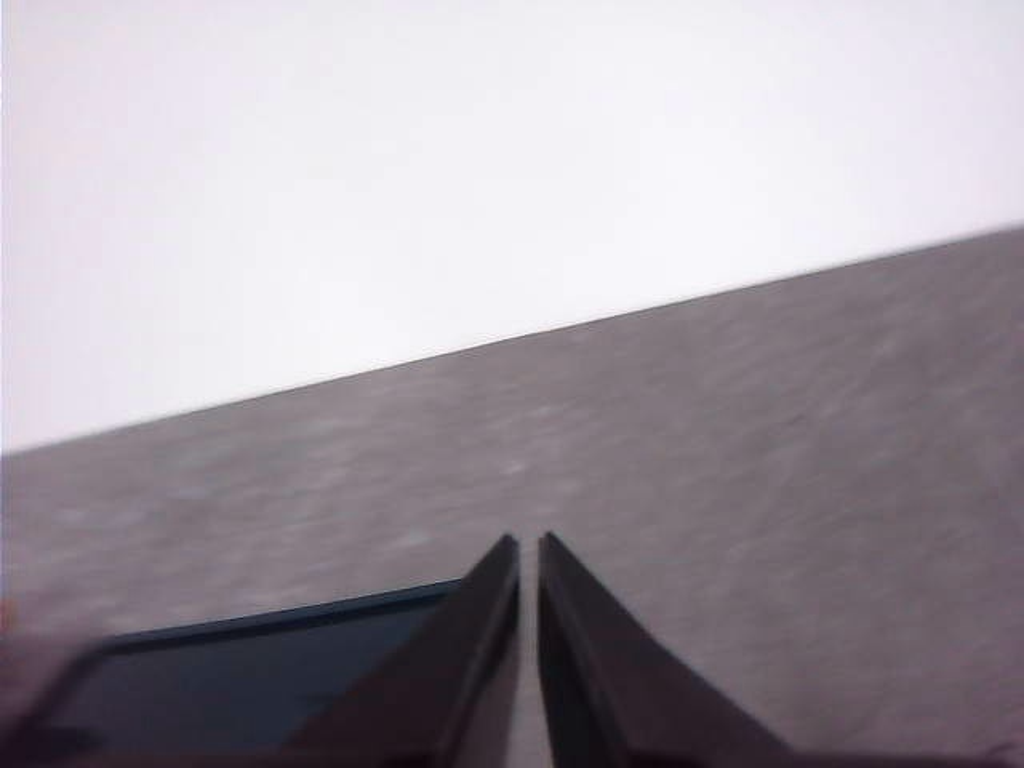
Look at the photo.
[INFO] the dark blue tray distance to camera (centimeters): 36.2
